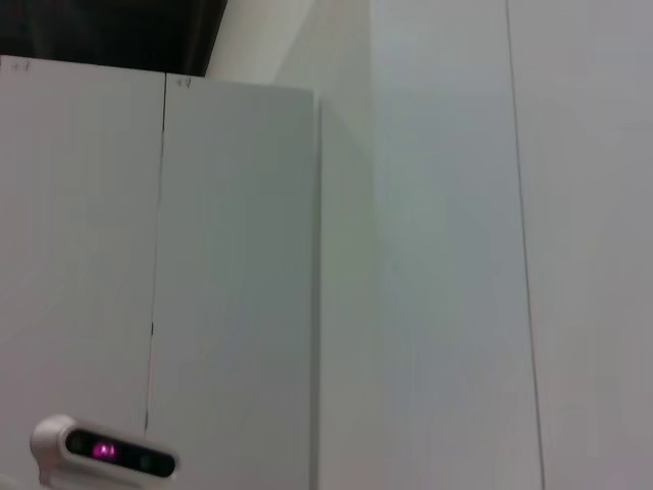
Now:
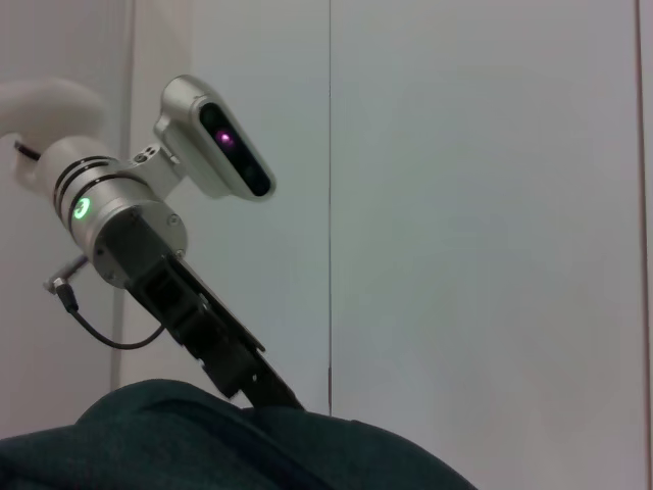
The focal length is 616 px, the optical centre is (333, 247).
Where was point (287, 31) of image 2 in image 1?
[475, 135]
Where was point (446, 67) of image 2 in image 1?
out of view
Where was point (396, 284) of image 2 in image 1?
[631, 430]
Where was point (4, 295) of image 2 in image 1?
[219, 399]
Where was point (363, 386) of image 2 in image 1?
out of view
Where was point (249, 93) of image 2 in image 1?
[438, 200]
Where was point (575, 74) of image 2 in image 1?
out of view
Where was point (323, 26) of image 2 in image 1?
[516, 128]
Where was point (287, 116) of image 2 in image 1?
[480, 224]
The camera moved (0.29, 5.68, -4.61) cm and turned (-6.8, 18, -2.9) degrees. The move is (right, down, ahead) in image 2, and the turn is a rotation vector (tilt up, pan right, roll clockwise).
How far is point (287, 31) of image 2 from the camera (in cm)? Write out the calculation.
In image 1: (475, 135)
Lens distortion: small
With the camera's turn undone = (475, 135) rotated by (6.8, -18, 2.9) degrees = (287, 63)
Disparity in y = 63 − 31 = 32 px
Pixels from centre = 63 − 247 = -184 px
Depth = (focal length × move down − pixels from centre × move ahead) / disparity = (616 × 5.68 − (-184) × (-4.61)) / 32 = (3498.88 − 848.24) / 32 = 2650.64 / 32 = 82.8 cm
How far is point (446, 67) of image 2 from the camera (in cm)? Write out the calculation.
In image 1: out of view, so can't triangulate
Depth ≈ 59.8 cm
